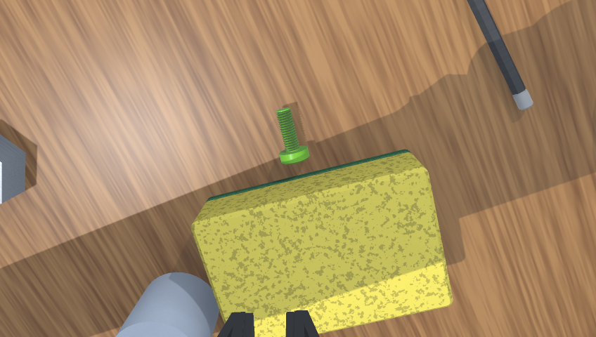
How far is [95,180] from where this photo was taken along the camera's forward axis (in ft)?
0.82

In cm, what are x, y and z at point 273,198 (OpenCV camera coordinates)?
(-1.2, 1.4, 21.8)

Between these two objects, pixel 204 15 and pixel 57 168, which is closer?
pixel 204 15

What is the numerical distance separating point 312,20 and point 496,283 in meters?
0.18

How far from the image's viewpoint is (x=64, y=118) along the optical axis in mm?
240

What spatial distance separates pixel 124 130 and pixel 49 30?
6.1cm

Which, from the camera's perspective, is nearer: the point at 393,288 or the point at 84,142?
the point at 393,288

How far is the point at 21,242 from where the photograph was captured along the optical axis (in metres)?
0.26

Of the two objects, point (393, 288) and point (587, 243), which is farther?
point (587, 243)

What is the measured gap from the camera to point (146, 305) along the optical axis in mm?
232

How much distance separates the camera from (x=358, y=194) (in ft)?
0.68

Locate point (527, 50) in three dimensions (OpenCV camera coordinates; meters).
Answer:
(0.115, -0.059, 0.226)

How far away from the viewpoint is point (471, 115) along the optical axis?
235 millimetres

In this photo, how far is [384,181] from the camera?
0.676ft

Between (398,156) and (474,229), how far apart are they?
6.6 cm

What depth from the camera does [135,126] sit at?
24.1cm

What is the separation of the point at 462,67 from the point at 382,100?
0.04m

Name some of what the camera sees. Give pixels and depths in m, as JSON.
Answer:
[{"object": "bolt", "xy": [290, 140], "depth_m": 0.230}, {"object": "cylinder", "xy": [173, 309], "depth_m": 0.230}, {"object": "sponge", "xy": [327, 246], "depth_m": 0.215}, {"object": "pencil", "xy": [500, 53], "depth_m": 0.220}]
